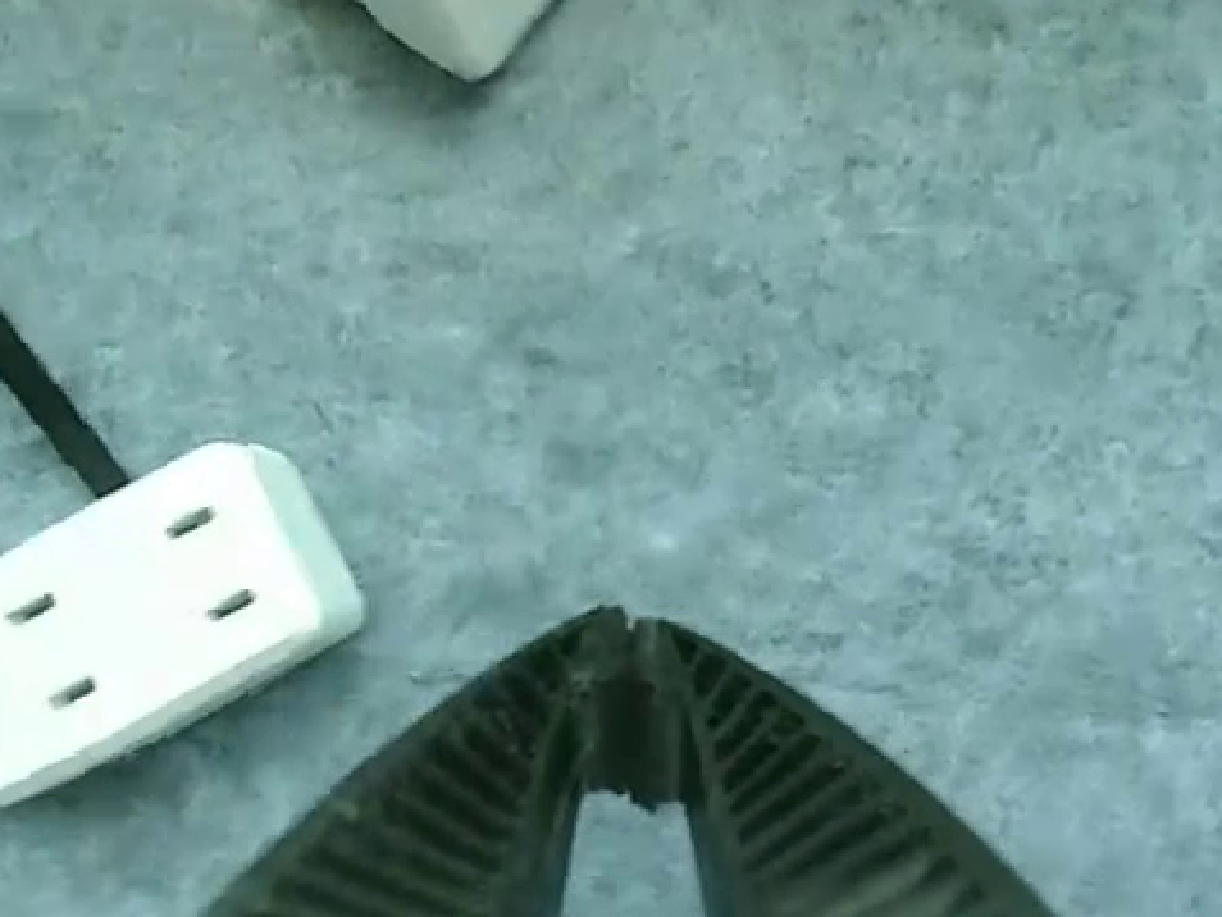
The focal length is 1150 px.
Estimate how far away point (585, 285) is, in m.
0.17
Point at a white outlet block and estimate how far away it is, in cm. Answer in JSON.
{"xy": [124, 618], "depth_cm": 14.7}
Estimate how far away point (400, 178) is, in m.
0.17
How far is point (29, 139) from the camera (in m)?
0.17
